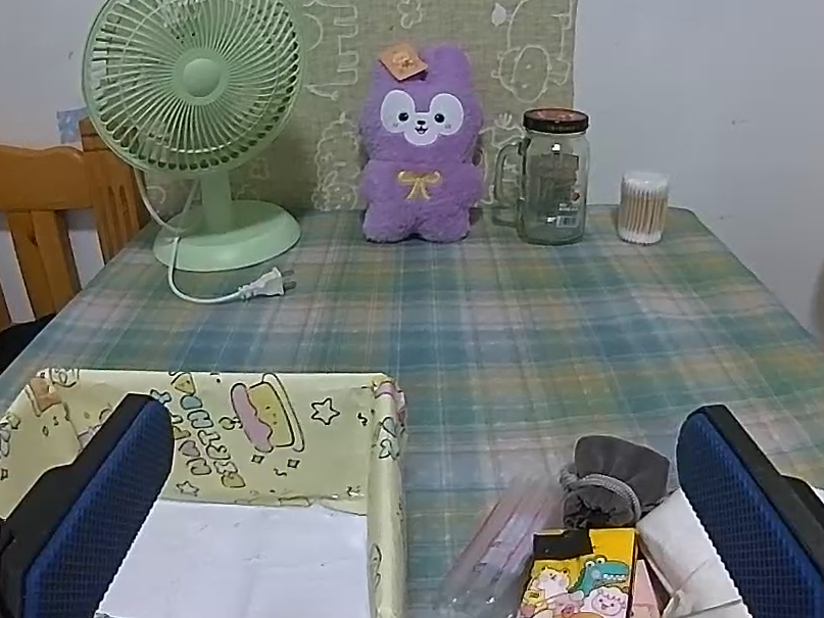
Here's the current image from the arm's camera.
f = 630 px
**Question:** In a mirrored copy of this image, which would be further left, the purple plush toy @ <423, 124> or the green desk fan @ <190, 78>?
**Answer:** the purple plush toy

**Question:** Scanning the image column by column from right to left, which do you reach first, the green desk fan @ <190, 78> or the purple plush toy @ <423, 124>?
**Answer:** the purple plush toy

